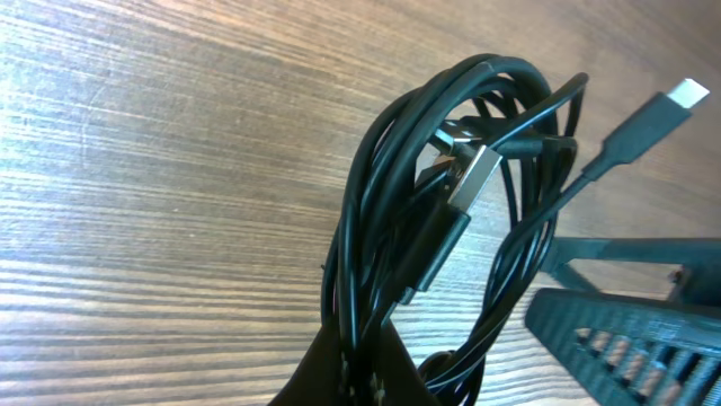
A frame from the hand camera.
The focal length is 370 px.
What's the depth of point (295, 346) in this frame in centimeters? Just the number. 22.1
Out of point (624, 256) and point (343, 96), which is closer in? point (624, 256)
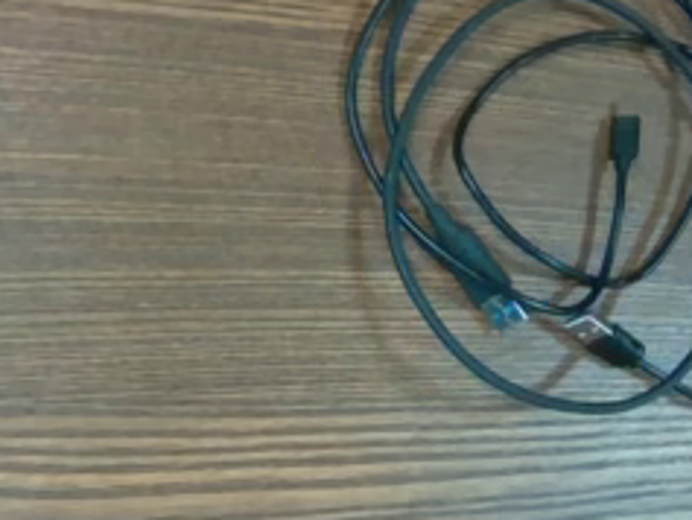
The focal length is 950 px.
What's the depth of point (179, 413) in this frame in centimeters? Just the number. 28.6
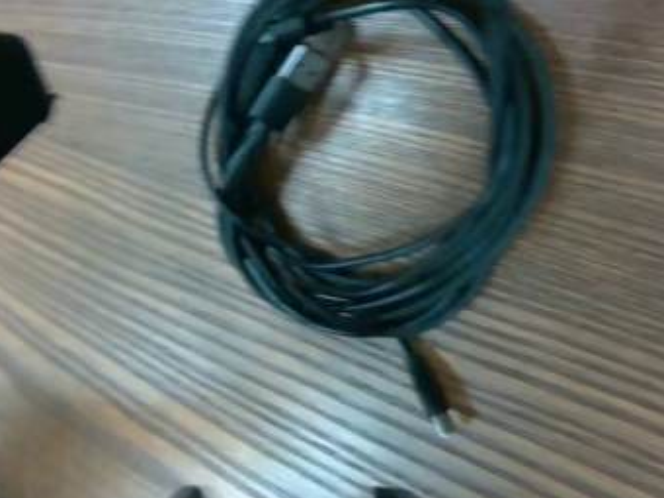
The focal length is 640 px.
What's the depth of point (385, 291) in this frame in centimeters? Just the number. 21.4
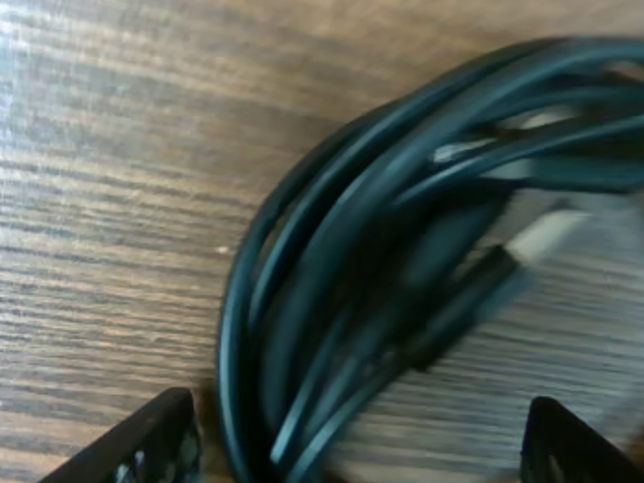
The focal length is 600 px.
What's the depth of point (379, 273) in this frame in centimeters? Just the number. 9.4
